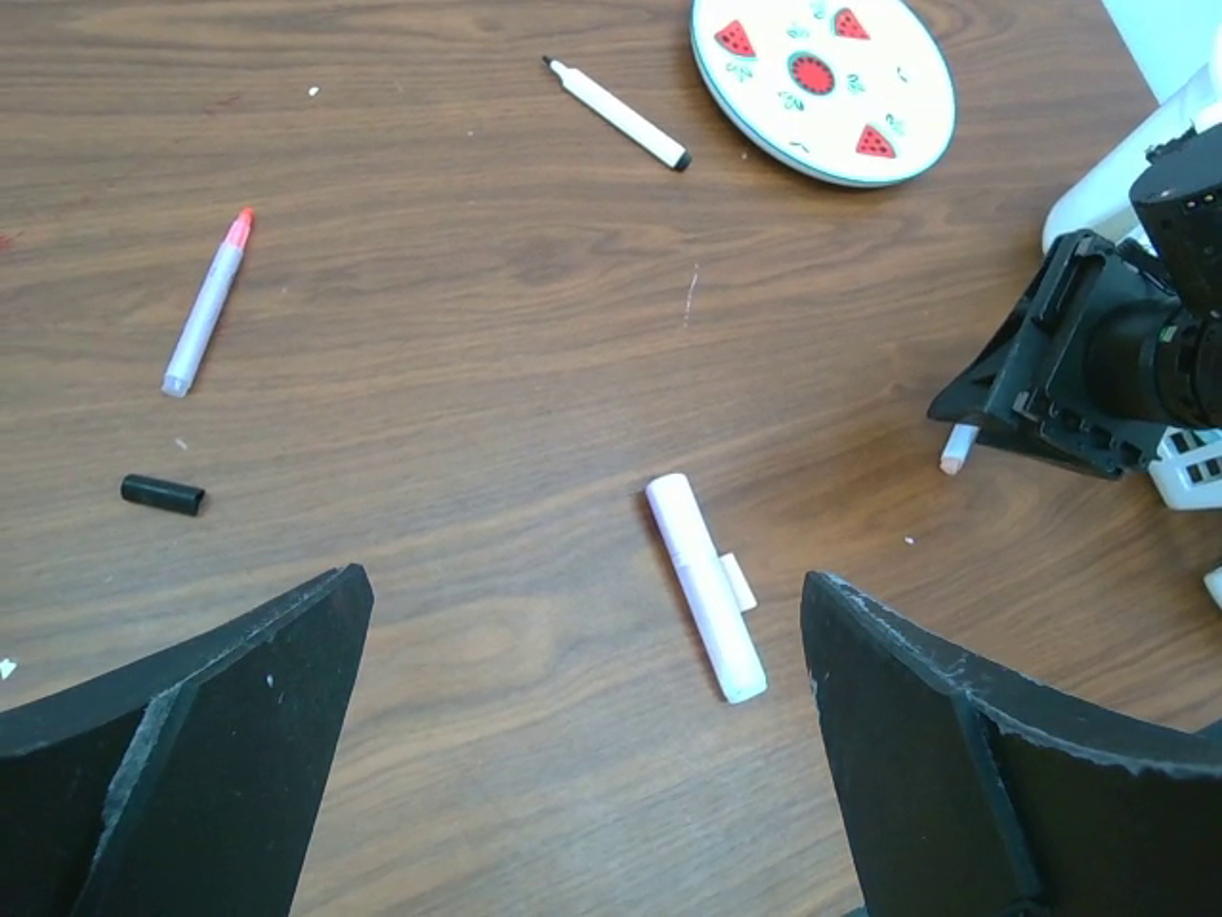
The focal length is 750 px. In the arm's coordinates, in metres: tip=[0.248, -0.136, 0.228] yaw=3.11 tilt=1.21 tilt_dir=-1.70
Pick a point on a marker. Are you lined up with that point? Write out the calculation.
Marker: at (180, 373)
Going straight down, the gripper lands at: (476, 676)
Error right in the picture ≈ -0.144 m
Error up in the picture ≈ 0.129 m
Picture right, in the arm's axes = (cos(yaw), sin(yaw)) = (cos(3.11), sin(3.11)) = (-1.000, 0.032)
Picture up, in the arm's axes = (-sin(yaw), cos(yaw)) = (-0.032, -1.000)
Move = error right × picture right + error up × picture up = -0.144 × (-1.000, 0.032) + 0.129 × (-0.032, -1.000) = (0.140, -0.134) m
Target = tip + move = (0.248, -0.136) + (0.140, -0.134) = (0.388, -0.270) m
Length of the move = √(0.140² + (-0.134)²) = 0.194 m
Lined up (within 0.02 m)? 0.194 ≥ 0.02, so no
